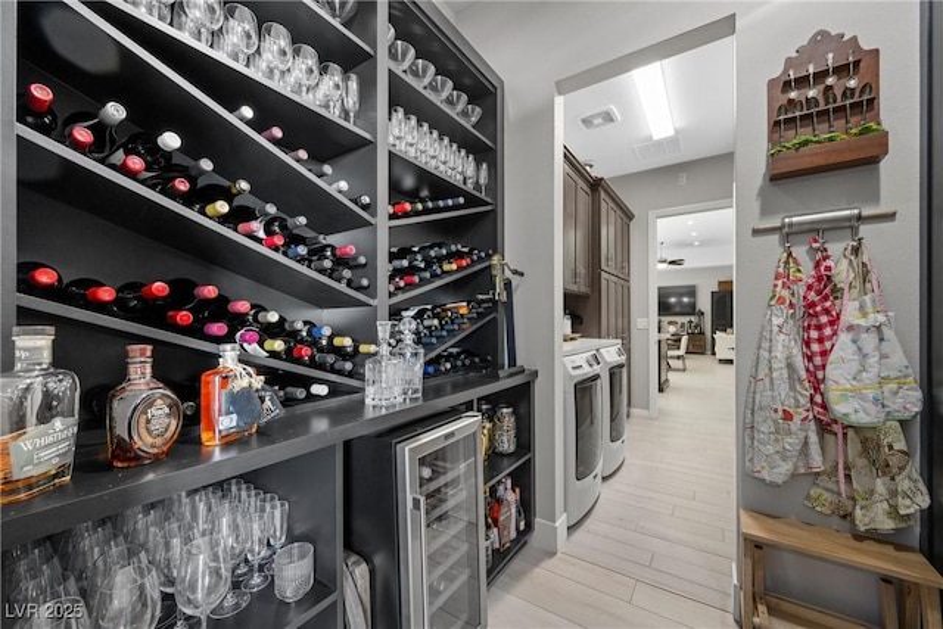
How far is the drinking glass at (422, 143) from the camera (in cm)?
175.5
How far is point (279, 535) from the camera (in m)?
1.051
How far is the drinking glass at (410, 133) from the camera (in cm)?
168.8
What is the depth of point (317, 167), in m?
1.354
